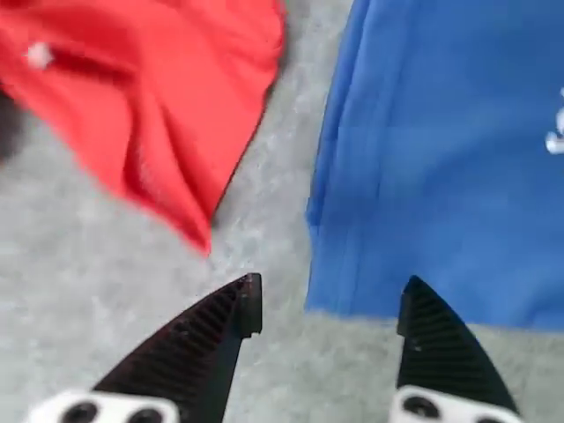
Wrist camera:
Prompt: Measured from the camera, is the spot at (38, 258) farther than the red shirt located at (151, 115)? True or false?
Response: true

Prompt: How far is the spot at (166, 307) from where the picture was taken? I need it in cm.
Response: The depth of the spot at (166, 307) is 18.6 cm.

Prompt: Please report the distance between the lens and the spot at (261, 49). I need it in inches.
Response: The range from the camera to the spot at (261, 49) is 4.8 in.

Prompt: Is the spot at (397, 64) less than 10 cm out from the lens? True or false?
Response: false

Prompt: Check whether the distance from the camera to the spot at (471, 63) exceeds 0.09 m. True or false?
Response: true

